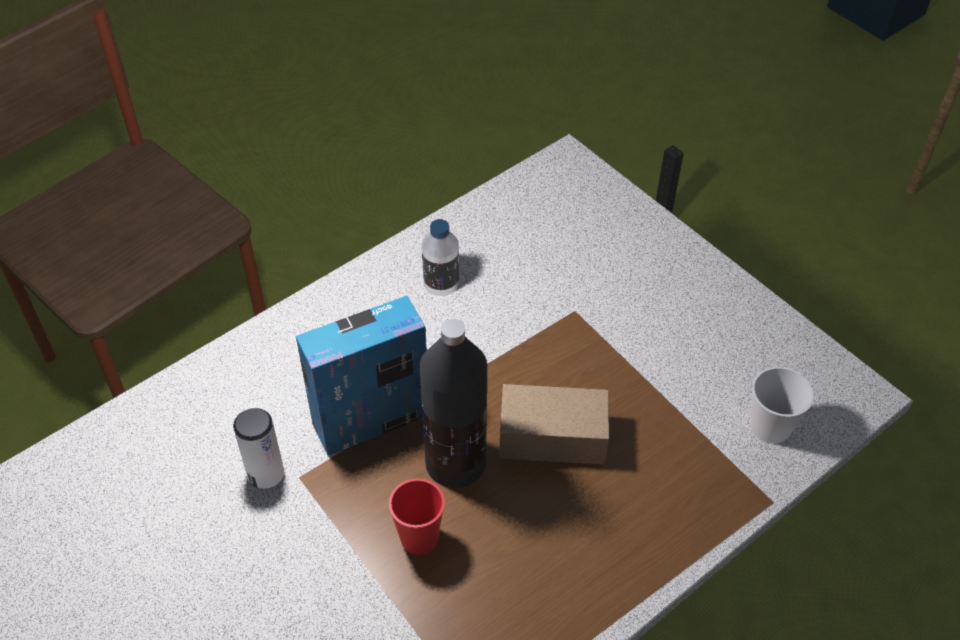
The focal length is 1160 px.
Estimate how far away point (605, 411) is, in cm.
165.5
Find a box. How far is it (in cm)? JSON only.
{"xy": [554, 424], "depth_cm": 164.0}
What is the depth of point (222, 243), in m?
2.461
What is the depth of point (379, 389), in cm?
162.3
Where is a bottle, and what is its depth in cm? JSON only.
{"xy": [440, 259], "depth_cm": 180.8}
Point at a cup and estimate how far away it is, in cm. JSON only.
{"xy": [781, 399], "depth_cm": 171.6}
